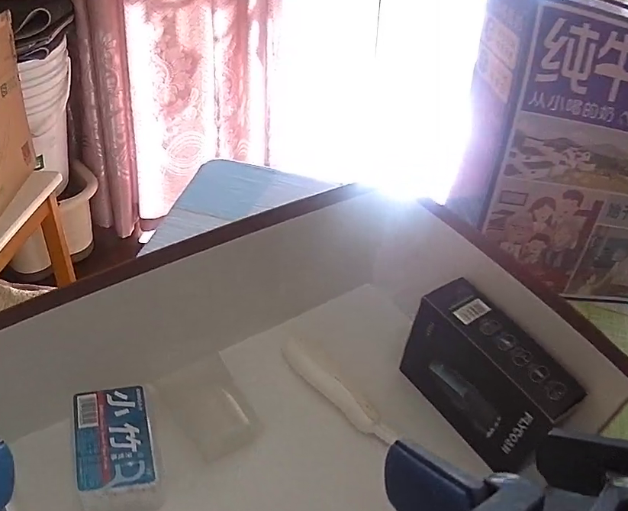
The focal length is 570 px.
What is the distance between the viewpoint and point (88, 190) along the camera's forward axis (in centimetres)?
150.9

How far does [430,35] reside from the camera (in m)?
1.583

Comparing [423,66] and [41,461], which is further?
[423,66]

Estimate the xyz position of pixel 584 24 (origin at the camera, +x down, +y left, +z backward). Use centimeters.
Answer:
(-16.9, -20.5, -36.2)

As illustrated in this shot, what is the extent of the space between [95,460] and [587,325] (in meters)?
0.323

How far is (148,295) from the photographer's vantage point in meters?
0.351

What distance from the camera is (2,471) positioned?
112mm

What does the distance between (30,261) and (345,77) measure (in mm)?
1000

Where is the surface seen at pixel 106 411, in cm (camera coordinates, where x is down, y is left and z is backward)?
(10.1, 13.3, -34.3)

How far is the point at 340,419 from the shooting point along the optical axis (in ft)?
1.309

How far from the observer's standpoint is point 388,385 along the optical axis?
42.9cm

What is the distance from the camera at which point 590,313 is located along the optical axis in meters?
0.526

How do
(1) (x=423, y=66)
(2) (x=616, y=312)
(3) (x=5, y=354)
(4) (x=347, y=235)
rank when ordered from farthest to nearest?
(1) (x=423, y=66)
(2) (x=616, y=312)
(4) (x=347, y=235)
(3) (x=5, y=354)

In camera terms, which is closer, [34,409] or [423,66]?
[34,409]

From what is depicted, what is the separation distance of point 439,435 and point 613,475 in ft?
0.882

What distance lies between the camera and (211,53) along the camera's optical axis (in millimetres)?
1435

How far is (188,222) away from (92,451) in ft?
0.944

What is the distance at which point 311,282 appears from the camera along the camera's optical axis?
1.500 ft

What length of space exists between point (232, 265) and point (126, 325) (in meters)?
0.083

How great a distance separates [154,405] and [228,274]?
0.354 feet

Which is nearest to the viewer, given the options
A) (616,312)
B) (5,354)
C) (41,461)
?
(5,354)

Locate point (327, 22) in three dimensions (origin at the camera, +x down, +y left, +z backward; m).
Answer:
(-0.626, -0.057, -1.454)
